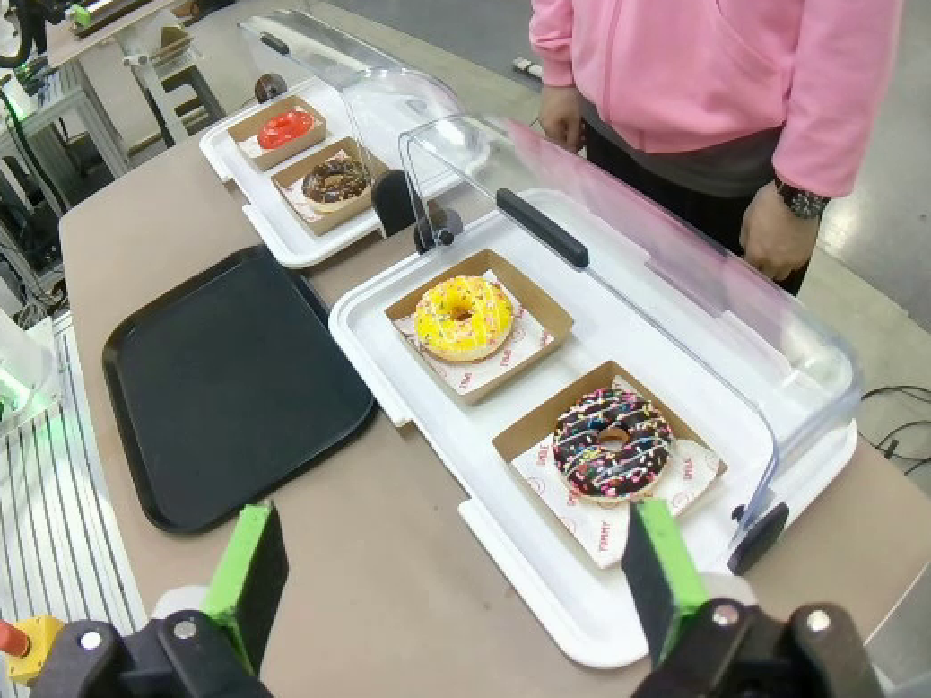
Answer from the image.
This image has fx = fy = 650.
Compare the white tray @ (x=582, y=600) with the black tray @ (x=235, y=388): which one is closer to the camera? Answer in a sentence.

Between the white tray @ (x=582, y=600) and the black tray @ (x=235, y=388), the one more in the foreground is the white tray.

What's the minimum gripper opening that fits around the yellow donut? Tell me briefly.

The yellow donut is approximately 9.2cm in width.

Measure how far the white tray @ (x=582, y=600) and the black tray @ (x=235, y=388) are from each other. Answer in a sentence.

The Euclidean distance from the white tray @ (x=582, y=600) to the black tray @ (x=235, y=388) measures 41.2cm.

